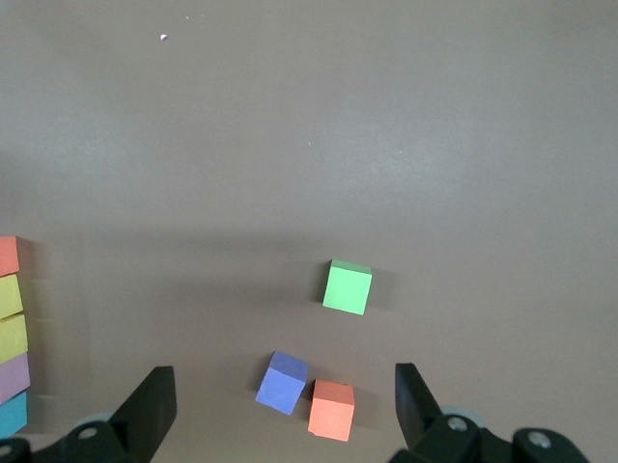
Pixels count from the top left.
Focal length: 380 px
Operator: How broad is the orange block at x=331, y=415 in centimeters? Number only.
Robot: 6.2
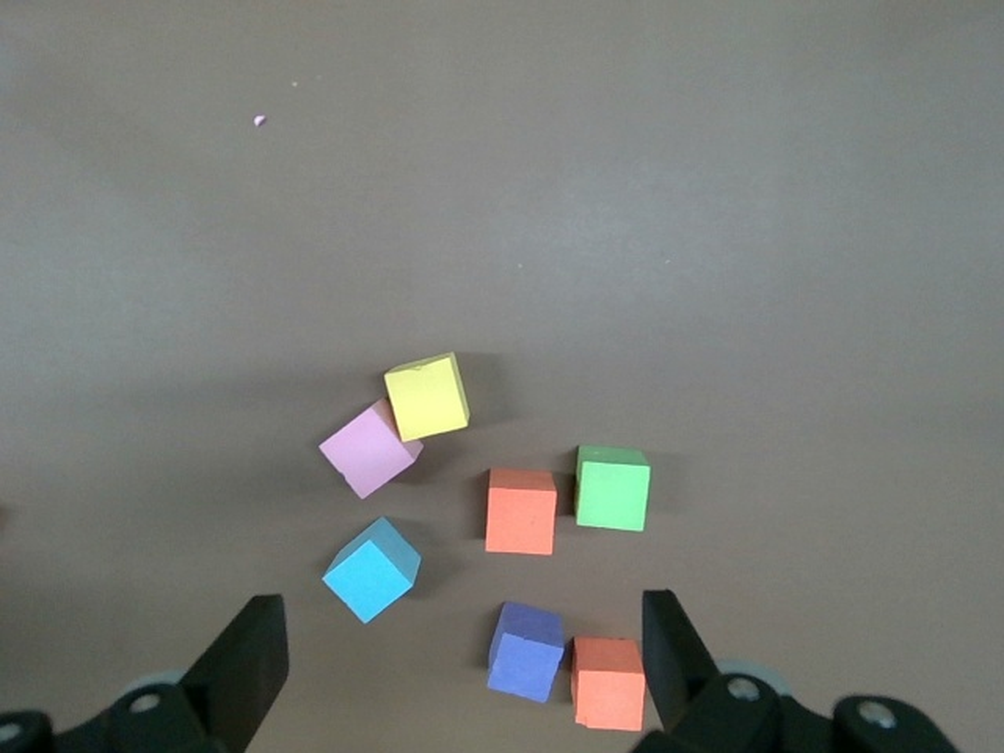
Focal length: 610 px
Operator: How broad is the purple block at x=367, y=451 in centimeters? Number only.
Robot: 6.2
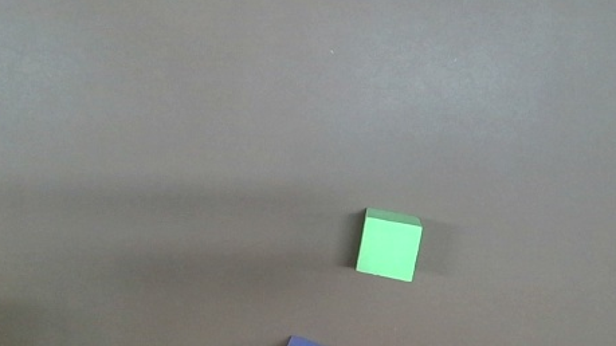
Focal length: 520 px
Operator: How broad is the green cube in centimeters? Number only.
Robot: 5.9
